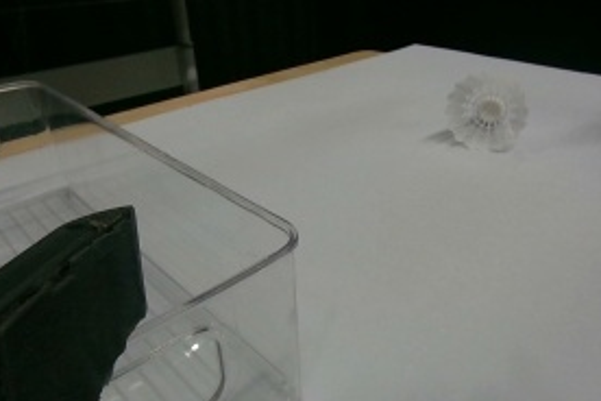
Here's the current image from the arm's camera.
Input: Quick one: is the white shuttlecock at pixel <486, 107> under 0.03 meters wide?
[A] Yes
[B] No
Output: B
